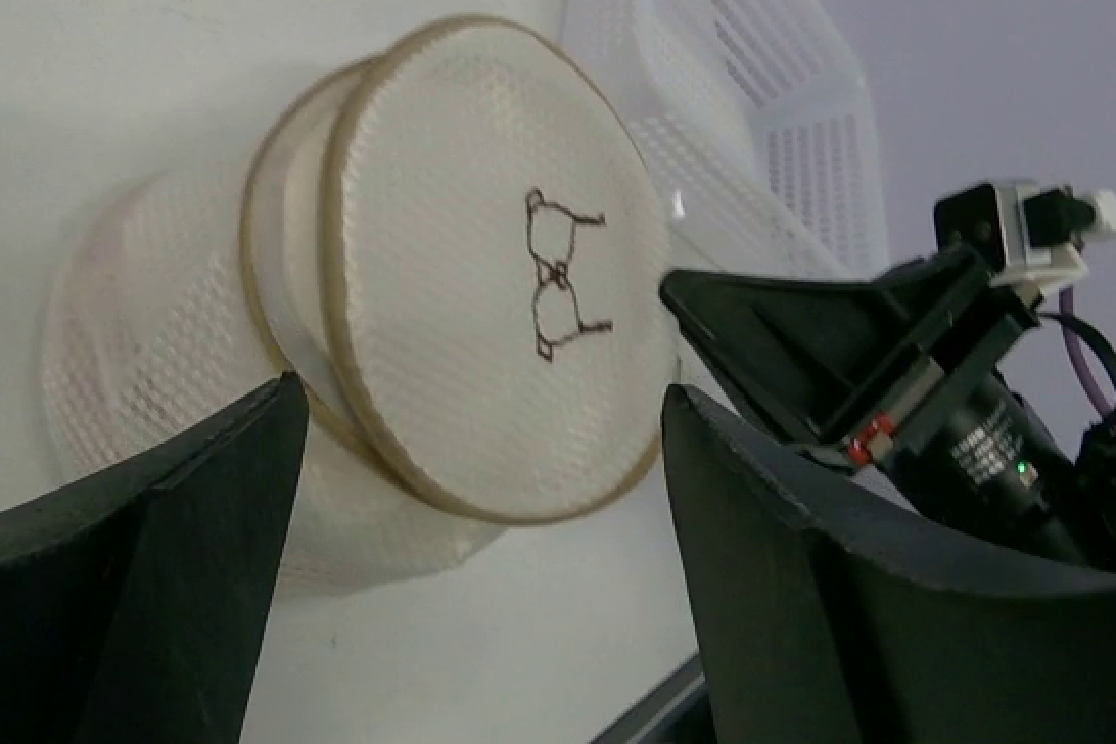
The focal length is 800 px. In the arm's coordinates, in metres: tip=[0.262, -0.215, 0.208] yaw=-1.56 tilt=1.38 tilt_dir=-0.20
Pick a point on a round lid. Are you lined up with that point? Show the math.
Round lid: at (497, 223)
Where the gripper would land if it went straight down: (74, 500)
Gap right in the image ≈ 0.053 m
Gap up in the image ≈ 0.075 m
Image right, in the arm's axes = (cos(yaw), sin(yaw)) = (cos(-1.56), sin(-1.56)) = (0.011, -1.000)
Image up, in the arm's axes = (-sin(yaw), cos(yaw)) = (1.000, 0.011)
Move = gap right · image right + gap up · image up = 0.053 · (0.011, -1.000) + 0.075 · (1.000, 0.011) = (0.076, -0.052) m
Goal = tip + move = (0.262, -0.215) + (0.076, -0.052) = (0.338, -0.267) m
Length of the move = √(0.076² + (-0.052)²) = 0.092 m
Lined up (within 0.02 m)? 0.092 ≥ 0.02, so no
